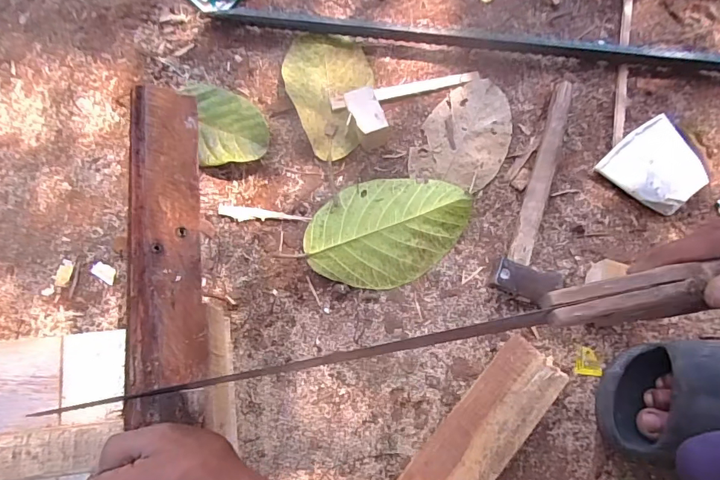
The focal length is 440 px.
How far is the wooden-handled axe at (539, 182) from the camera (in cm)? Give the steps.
Edges: (572, 86), (504, 293)
Real size ≈ 24.3 cm
Size in the image = √((572 - 504)² + (293 - 86)²) = 218 px
Distance = focal length · real size / size in the image = 440 · 24.3 / 218 = 49.0 cm
